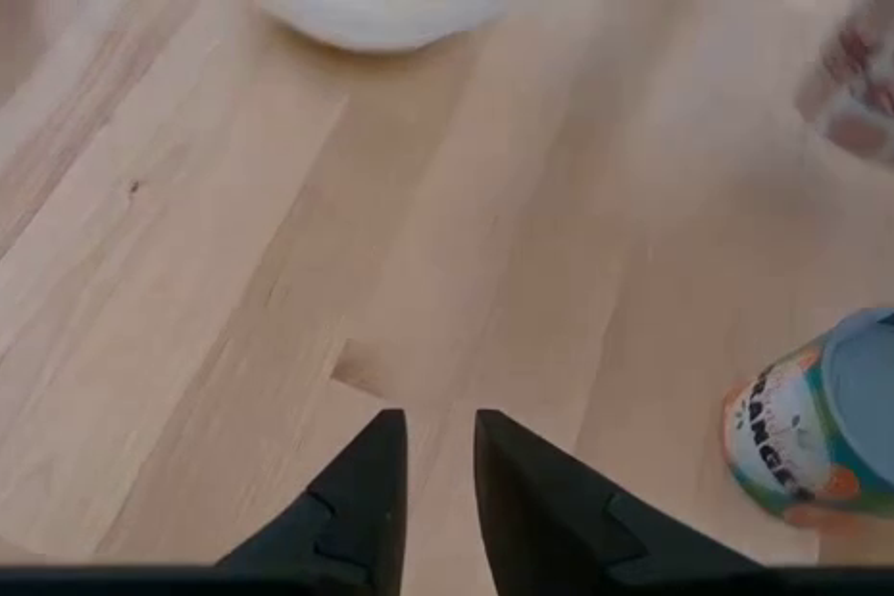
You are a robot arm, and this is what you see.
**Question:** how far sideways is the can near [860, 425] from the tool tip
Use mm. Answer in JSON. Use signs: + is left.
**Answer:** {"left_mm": -136}

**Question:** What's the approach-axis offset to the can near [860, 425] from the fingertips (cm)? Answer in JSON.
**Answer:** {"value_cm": 7.4}

